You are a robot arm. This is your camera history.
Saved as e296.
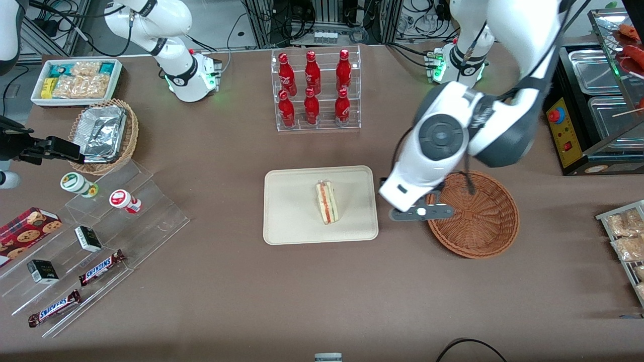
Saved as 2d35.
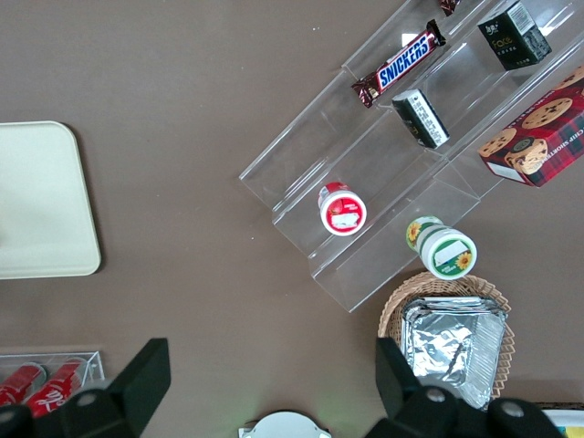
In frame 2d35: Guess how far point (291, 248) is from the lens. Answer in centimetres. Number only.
62.8
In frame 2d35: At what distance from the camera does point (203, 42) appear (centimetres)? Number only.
53.0
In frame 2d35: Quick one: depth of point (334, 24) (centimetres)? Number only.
52.6
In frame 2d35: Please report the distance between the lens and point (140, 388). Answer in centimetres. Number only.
11.6
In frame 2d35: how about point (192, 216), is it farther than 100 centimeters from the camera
Nope.
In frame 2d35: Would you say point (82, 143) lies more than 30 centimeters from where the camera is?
Yep.
